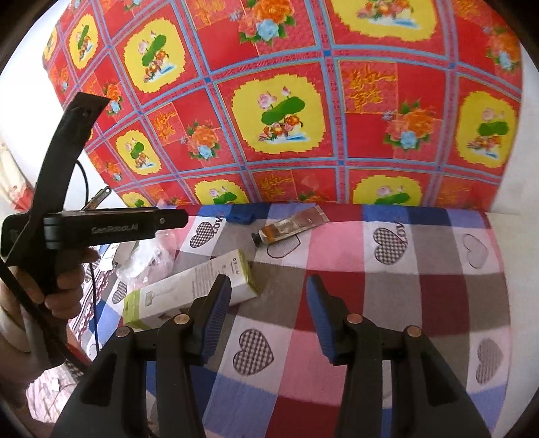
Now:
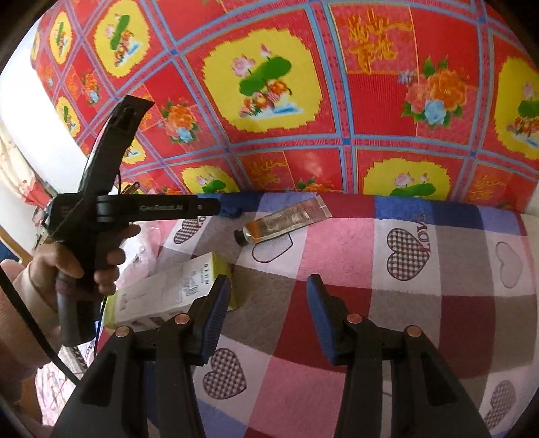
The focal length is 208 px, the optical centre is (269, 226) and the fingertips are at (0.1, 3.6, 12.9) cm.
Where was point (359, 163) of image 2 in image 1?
[350, 179]
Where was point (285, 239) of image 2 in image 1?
[293, 239]
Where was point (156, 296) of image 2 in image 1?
[186, 289]
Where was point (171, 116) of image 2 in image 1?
[195, 134]
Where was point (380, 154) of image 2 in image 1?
[366, 172]
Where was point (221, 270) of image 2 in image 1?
[245, 264]
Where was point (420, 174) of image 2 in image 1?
[397, 186]
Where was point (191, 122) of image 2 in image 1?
[214, 142]
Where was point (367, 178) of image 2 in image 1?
[356, 191]
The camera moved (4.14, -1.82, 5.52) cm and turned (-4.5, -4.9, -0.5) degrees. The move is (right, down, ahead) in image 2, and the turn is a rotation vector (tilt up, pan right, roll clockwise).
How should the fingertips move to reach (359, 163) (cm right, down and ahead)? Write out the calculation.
Same point in image 1: (350, 179)
Lens distortion: too large to triangulate
Estimated depth ≈ 20.6 cm
Right of the camera ≈ 9.8 cm
Down from the camera ≈ -6.9 cm
Offset = (right, down, depth) - fingertips = (9.8, -6.9, 20.6) - (0.1, 3.6, 12.9) = (9.7, -10.5, 7.7) cm
Is that point where the fingertips would close? no
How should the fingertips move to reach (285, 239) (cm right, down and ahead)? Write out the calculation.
Same point in image 1: (293, 239)
Lens distortion: small
Corrected for the turn = (293, 239) rotated by (4.5, 4.9, 0.5) degrees = (311, 223)
Shift in x = 311 - 285 = 26 px
Pixels from centre = 311 - 269 = 42 px
Depth = (focal length · move right - pixels from centre · move ahead) / shift = (208 · 4.14 - 42 · 5.52) / 26 = (861.12 - 231.84) / 26 = 629.28 / 26 = 24.2 cm
Right of the camera = (x - centre x) · depth / focal length = (285 - 269) · 24.2 / 208 = 1.9 cm
Down from the camera = (y - centre y) · depth / focal length = (239 - 226) · 24.2 / 208 = 1.5 cm
Offset = (right, down, depth) - fingertips = (1.9, 1.5, 24.2) - (0.1, 3.6, 12.9) = (1.8, -2.1, 11.3) cm
Is that point where the fingertips would close? no
